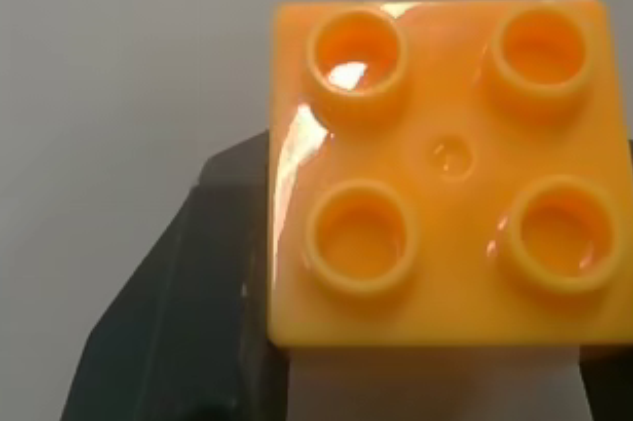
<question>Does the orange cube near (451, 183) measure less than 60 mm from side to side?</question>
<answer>yep</answer>
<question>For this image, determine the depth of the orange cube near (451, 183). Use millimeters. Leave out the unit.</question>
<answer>73</answer>
